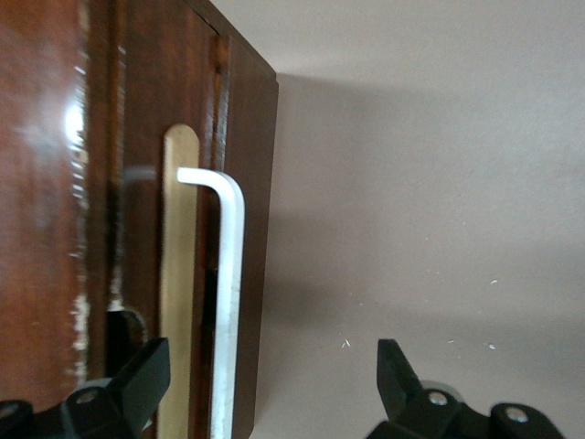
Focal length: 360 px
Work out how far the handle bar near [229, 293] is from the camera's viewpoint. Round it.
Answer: 17 centimetres
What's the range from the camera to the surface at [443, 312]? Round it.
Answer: 30 centimetres
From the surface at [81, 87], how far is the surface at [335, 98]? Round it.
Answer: 22 centimetres
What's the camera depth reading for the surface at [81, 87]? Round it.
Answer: 12 centimetres
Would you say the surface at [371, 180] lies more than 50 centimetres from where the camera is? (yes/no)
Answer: no
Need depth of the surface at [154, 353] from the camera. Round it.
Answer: 14 centimetres
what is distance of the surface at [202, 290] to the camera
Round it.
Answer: 20 centimetres
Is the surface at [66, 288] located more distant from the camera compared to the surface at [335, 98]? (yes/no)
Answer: no
